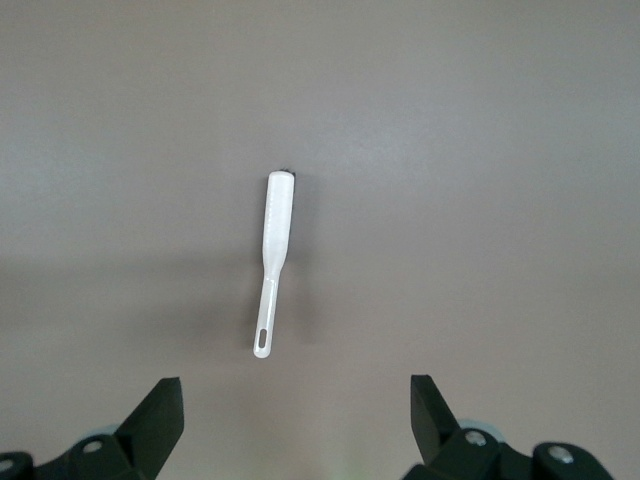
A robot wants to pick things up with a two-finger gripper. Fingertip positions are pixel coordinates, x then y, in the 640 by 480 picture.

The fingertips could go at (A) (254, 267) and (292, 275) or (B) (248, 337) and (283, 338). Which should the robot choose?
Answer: A

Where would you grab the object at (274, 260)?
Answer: [[258, 257], [292, 260]]

